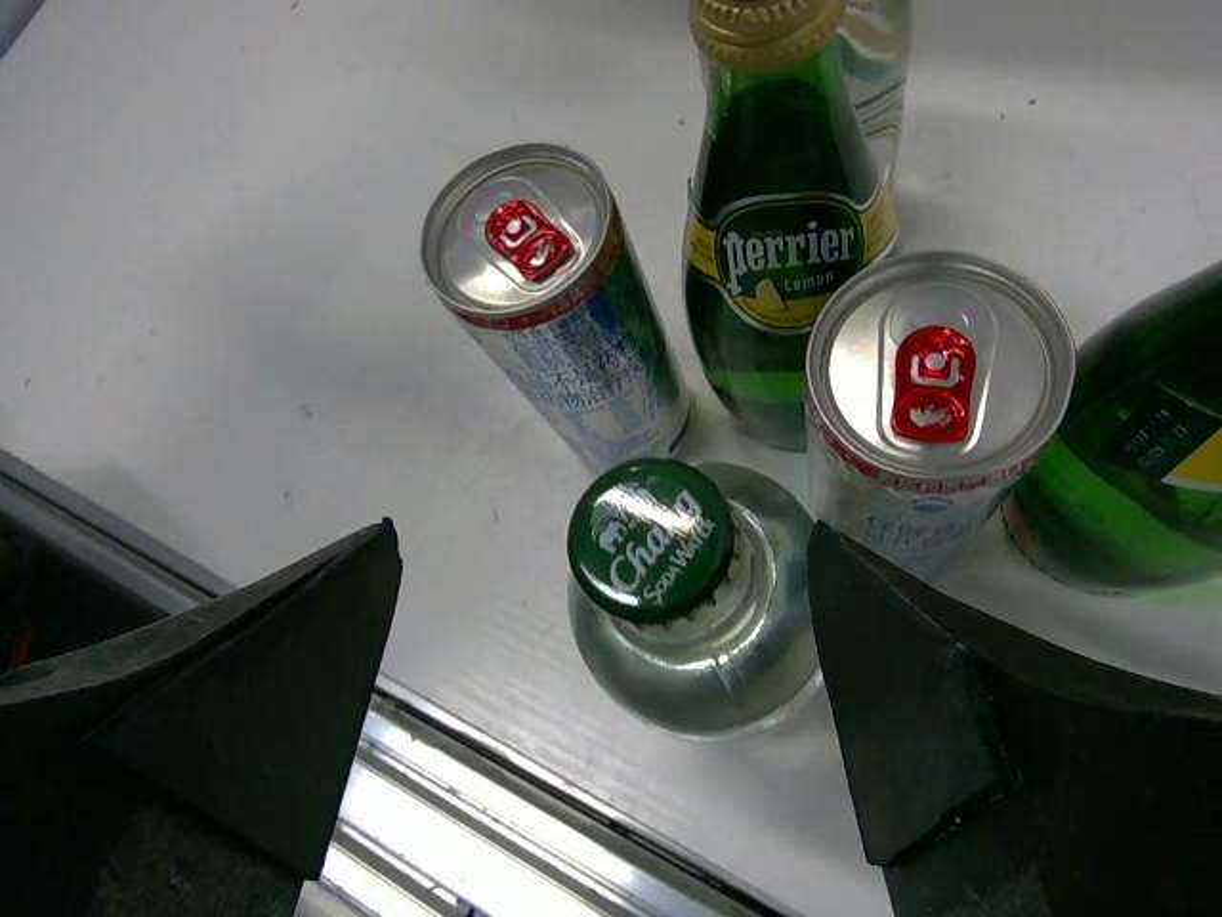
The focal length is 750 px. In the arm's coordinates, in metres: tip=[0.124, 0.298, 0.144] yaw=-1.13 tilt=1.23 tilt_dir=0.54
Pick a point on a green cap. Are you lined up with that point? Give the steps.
Green cap: at (659, 545)
Where the gripper would land if lowered vertically: (715, 628)
Offset right in the picture ~ 0.019 m (as if seen from straight overhead; perspective puts the point's pixel left of the landing spot)
Offset up in the picture ~ -0.007 m (as if seen from straight overhead; perspective puts the point's pixel above the landing spot)
Picture right, in the arm's axes = (cos(yaw), sin(yaw)) = (cos(-1.13), sin(-1.13)) = (0.427, -0.904)
Picture up, in the arm's axes = (-sin(yaw), cos(yaw)) = (0.904, 0.427)
Move = offset right * picture right + offset up * picture up = 0.019 * (0.427, -0.904) + (-0.007) * (0.904, 0.427) = (0.002, -0.020) m
New position = tip + move = (0.124, 0.298) + (0.002, -0.020) = (0.126, 0.278) m
Distance to move = sqrt(0.002**2 + (-0.020)**2) = 0.02010 m
Lined up (within 0.02 m)? 0.02010 >= 0.02, so no
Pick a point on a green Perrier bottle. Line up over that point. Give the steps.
Green Perrier bottle: at (774, 230)
Where the gripper would land if lowered vertically: (715, 628)
Offset right in the picture ~ 0.038 m
Offset up in the picture ~ 0.076 m
Picture right, in the arm's axes = (cos(yaw), sin(yaw)) = (cos(-1.13), sin(-1.13)) = (0.427, -0.904)
Picture up, in the arm's axes = (-sin(yaw), cos(yaw)) = (0.904, 0.427)
Move = offset right * picture right + offset up * picture up = 0.038 * (0.427, -0.904) + 0.076 * (0.904, 0.427) = (0.085, -0.002) m
New position = tip + move = (0.124, 0.298) + (0.085, -0.002) = (0.209, 0.296) m
Distance to move = sqrt(0.085**2 + (-0.002)**2) = 0.085 m
Lined up to begin with (within 0.02 m)? 0.085 >= 0.02, so no
